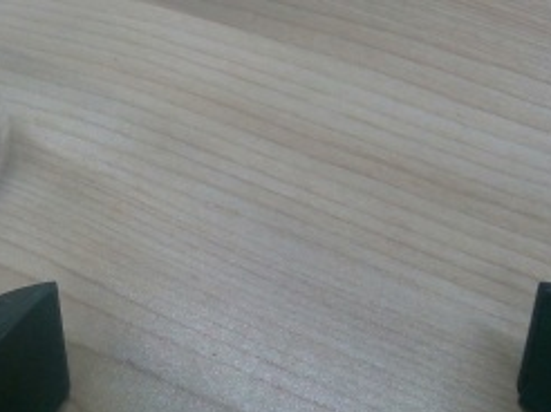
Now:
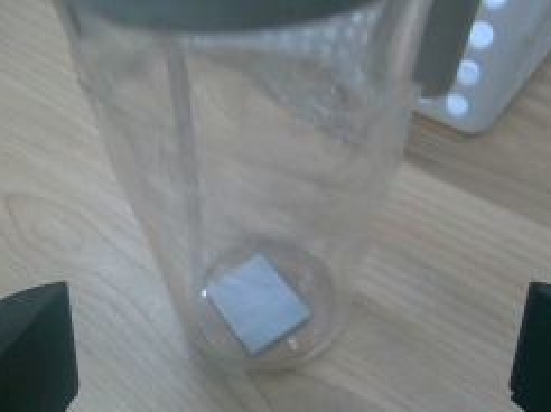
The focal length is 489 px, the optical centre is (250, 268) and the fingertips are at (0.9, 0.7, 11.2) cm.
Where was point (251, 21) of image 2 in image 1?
out of view
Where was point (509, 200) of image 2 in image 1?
[243, 19]
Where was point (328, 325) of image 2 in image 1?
out of view
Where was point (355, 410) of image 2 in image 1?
[7, 290]
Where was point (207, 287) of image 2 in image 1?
out of view
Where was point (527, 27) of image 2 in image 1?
out of view
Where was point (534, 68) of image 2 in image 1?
out of view
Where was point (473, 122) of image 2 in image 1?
out of view
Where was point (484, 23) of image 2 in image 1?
out of view
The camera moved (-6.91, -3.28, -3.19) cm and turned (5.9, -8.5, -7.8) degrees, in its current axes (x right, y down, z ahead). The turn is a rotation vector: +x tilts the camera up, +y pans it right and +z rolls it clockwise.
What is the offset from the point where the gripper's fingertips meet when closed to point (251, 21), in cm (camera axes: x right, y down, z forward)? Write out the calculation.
Match in image 1: out of view, so can't triangulate
Depth by eye ≈ 11.2 cm
Right of the camera = (x − centre x) × depth / focal length = (251 − 250) × 11.2 / 489 = 0.0 cm
Down from the camera = (y − centre y) × depth / focal length = (21 − 268) × 11.2 / 489 = -5.7 cm
From the fingertips = (right, down, depth) − fingertips = (0.0, -5.7, 11.2) − (0.9, 0.7, 11.2) = (-0.9, -6.4, 0.0) cm
Would closing now pinch that exact spot? no
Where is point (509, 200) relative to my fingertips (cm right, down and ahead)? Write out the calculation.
Match in image 1: (243, 19)
Lens distortion: small
With the camera's turn undone = (243, 19) rotated by (-5.9, 8.5, 7.8) degrees = (344, 83)
Shift in x = 344 − 509 = -165 px
Pixels from centre = 344 − 250 = 94 px
Depth = (focal length × move right − pixels from centre × move ahead) / shift = (489 × (-6.91) − 94 × (-3.19)) / (-165) = (-3378.99 − (-299.86)) / (-165) = -3079.13 / (-165) = 18.7 cm
Right of the camera = (x − centre x) × depth / focal length = (509 − 250) × 18.7 / 489 = 9.9 cm
Down from the camera = (y − centre y) × depth / focal length = (200 − 268) × 18.7 / 489 = -2.6 cm
From the fingertips = (right, down, depth) − fingertips = (9.9, -2.6, 18.7) − (0.9, 0.7, 11.2) = (9.0, -3.3, 7.5) cm
Would closing now pinch that exact spot? no
